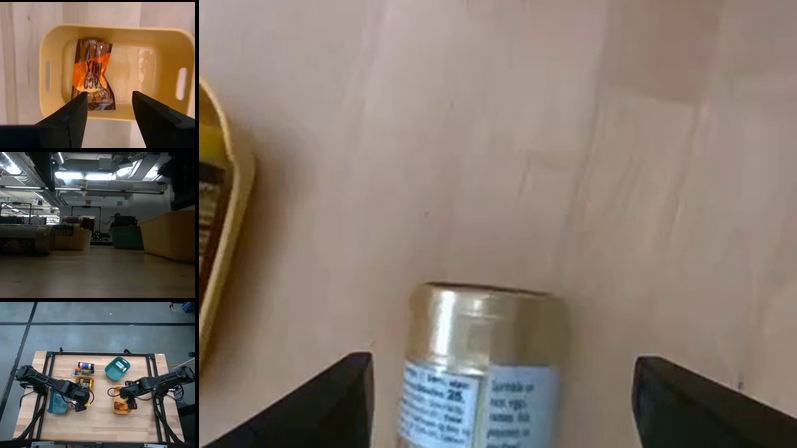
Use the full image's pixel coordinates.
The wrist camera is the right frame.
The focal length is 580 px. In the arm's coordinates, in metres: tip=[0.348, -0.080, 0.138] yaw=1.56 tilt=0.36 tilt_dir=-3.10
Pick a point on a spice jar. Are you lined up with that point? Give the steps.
Spice jar: pixel (477, 436)
Spot straight below the gripper: (473, 341)
Gap right in the image ~ 0.000 m
Gap up in the image ~ -0.033 m
Image right, in the arm's axes = (cos(yaw), sin(yaw)) = (cos(1.56), sin(1.56)) = (0.011, 1.000)
Image up, in the arm's axes = (-sin(yaw), cos(yaw)) = (-1.000, 0.011)
Move = gap right * image right + gap up * image up = 0.000 * (0.011, 1.000) + (-0.033) * (-1.000, 0.011) = (0.033, 0.000) m
Goal = tip + move = (0.348, -0.080) + (0.033, 0.000) = (0.381, -0.080) m
Length of the move = sqrt(0.033**2 + 0.000**2) = 0.033 m
Lined up (within 0.02 m)? 0.033 >= 0.02, so no
